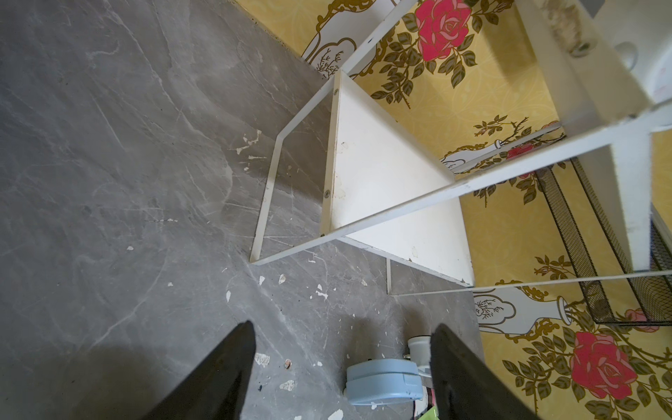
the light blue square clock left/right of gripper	right
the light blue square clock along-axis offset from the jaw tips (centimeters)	10.5
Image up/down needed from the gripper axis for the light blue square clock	down
